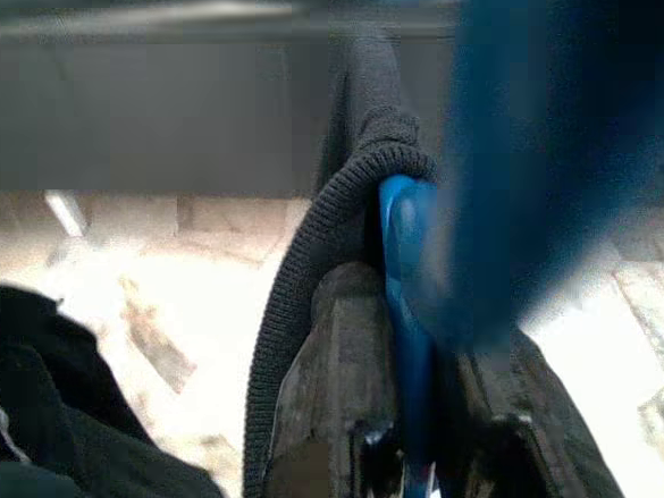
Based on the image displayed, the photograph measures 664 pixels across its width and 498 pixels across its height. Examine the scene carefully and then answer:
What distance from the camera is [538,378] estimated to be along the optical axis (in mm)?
66

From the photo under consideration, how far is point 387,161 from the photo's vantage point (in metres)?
0.089

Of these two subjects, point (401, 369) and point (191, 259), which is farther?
point (191, 259)

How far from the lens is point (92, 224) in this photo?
1237 millimetres

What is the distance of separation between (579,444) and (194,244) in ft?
3.846

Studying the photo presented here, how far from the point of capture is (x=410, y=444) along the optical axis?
70 millimetres

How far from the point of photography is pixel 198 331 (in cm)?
99.1

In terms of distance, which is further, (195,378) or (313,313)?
(195,378)

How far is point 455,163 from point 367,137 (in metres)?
0.046

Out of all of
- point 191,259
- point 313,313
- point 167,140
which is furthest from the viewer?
point 191,259

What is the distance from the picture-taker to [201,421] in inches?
33.92

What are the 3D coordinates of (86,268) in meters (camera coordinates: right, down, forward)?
(-0.611, 0.048, 1.133)

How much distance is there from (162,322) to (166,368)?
11.5 cm

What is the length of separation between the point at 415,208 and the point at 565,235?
0.023m

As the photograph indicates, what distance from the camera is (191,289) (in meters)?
1.069

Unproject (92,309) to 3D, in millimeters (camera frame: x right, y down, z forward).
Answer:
(-551, 138, 1047)

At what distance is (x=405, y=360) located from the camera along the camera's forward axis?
7.0 centimetres
